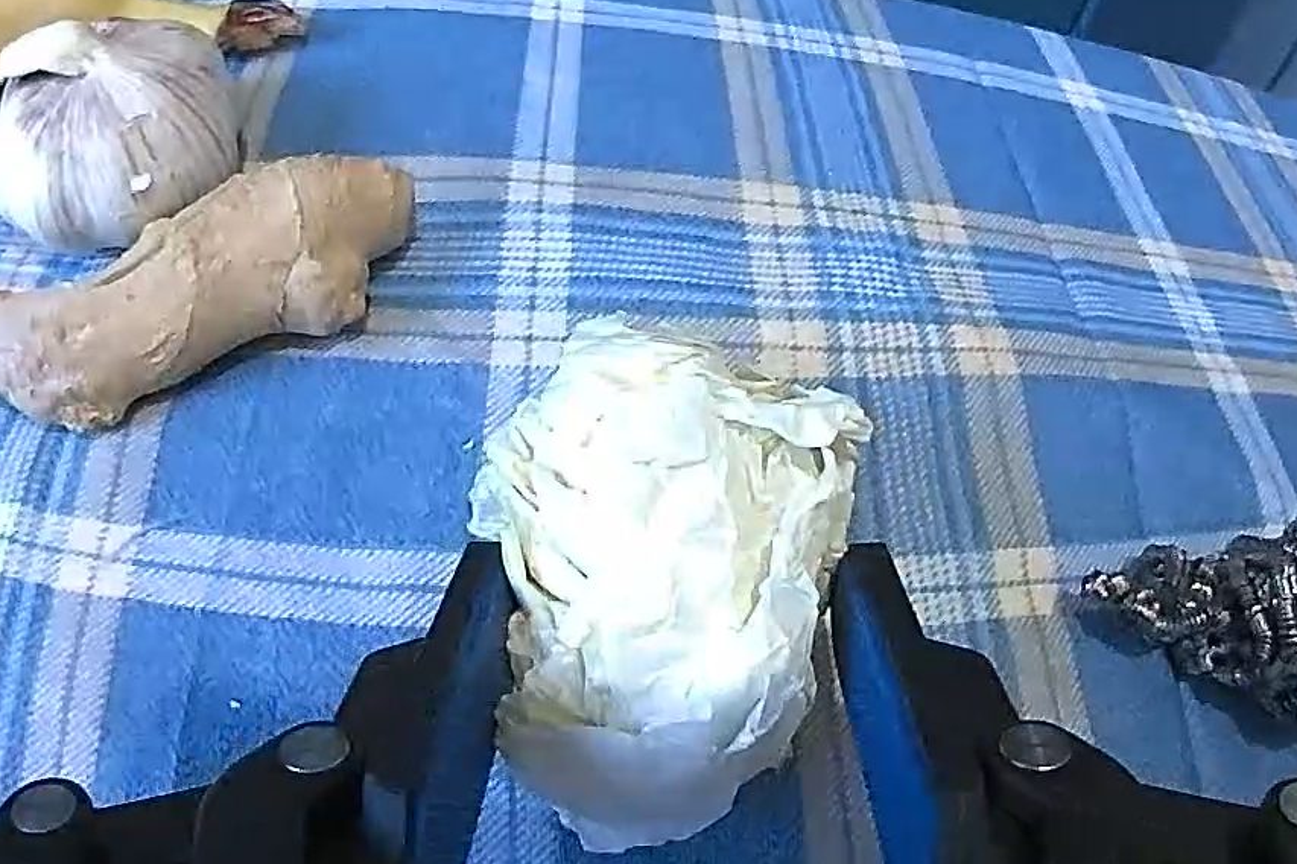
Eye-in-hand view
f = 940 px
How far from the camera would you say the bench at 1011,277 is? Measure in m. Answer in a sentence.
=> The bench at 1011,277 has a depth from the camera of 0.199 m.
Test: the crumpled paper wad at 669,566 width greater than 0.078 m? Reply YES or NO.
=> NO
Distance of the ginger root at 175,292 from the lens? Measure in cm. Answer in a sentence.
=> From the lens, the ginger root at 175,292 is about 13.5 cm away.
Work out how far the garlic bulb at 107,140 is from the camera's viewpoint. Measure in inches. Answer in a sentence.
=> The garlic bulb at 107,140 has a depth from the camera of 5.5 in.
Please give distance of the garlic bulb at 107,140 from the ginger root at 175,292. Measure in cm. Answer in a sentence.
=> Measured point to point, the garlic bulb at 107,140 and the ginger root at 175,292 are 3.4 cm apart.
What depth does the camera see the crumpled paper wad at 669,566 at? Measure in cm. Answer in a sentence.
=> The camera sees the crumpled paper wad at 669,566 at a depth of 9.9 cm.
